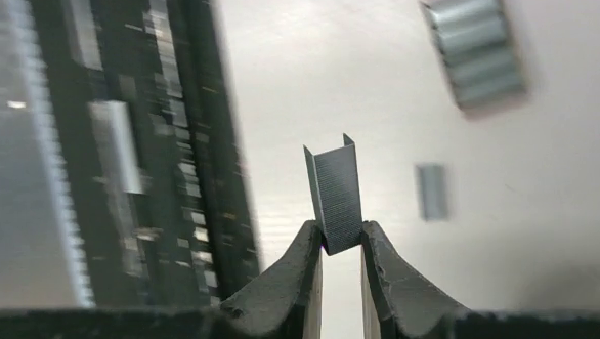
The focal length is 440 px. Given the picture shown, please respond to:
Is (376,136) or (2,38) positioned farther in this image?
(2,38)

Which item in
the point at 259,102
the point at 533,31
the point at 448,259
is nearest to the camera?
the point at 533,31

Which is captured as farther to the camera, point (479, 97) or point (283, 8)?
point (283, 8)

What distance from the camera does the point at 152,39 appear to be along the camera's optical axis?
328mm

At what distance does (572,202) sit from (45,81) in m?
0.384

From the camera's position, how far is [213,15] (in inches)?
12.32

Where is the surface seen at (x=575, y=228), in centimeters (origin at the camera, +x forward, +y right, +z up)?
(24.6, 16.4, -3.5)

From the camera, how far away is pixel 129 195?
0.350 m

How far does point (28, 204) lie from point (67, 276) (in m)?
0.067

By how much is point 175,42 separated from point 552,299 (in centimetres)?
30.4

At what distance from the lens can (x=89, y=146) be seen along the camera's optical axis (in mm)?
356

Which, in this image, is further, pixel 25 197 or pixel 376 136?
pixel 25 197

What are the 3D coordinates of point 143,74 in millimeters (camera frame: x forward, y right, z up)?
(334, -112, 69)

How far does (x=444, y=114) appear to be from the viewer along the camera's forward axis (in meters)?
0.265

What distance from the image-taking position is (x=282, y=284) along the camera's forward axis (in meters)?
0.090

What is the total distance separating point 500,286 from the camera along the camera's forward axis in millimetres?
265

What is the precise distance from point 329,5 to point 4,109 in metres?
0.277

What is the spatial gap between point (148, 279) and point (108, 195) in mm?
72

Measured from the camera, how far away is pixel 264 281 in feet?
0.307

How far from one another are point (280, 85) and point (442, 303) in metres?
0.240

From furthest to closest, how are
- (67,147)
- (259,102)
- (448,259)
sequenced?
(67,147)
(259,102)
(448,259)

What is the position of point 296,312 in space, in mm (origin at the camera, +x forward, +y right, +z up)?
(74, 0, -24)

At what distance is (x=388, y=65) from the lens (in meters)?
0.274
